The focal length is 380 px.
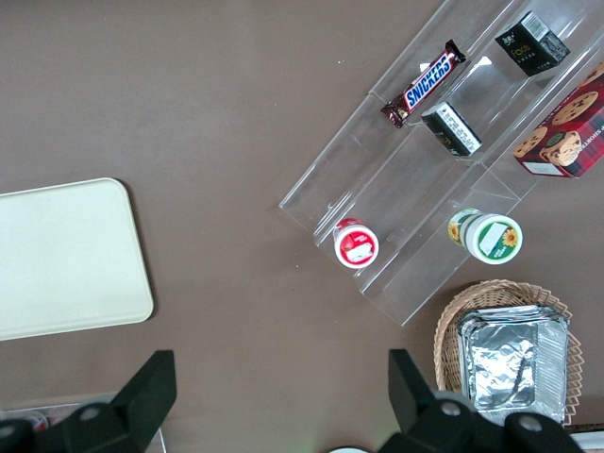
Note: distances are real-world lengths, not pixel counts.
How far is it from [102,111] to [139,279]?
28.1 cm

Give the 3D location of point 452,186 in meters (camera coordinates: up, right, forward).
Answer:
(0.060, 0.231, 0.599)

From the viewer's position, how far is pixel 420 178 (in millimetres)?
605

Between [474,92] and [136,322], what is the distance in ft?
2.21

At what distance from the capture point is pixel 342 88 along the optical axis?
0.58m

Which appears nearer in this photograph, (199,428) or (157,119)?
(157,119)

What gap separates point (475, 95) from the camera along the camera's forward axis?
1.884ft

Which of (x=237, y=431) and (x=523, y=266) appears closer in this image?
(x=523, y=266)

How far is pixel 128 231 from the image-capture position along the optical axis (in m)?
0.63

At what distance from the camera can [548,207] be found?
2.009ft

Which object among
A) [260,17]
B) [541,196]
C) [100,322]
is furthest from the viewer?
[100,322]

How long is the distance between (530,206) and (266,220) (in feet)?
1.42

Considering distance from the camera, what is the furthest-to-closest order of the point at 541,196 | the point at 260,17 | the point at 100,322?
the point at 100,322, the point at 541,196, the point at 260,17

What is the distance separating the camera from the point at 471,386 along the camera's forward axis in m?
0.60

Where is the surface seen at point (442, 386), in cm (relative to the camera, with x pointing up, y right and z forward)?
(-26.3, 21.7, 60.9)

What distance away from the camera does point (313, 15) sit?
563 millimetres

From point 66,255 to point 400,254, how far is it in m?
0.57

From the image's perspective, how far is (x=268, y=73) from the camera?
1.903 feet

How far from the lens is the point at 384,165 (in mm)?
599

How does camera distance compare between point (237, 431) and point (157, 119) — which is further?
point (237, 431)

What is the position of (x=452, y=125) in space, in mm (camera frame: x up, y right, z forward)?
(111, 163, 425)

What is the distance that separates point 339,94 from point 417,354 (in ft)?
1.55

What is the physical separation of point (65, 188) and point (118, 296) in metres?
0.20
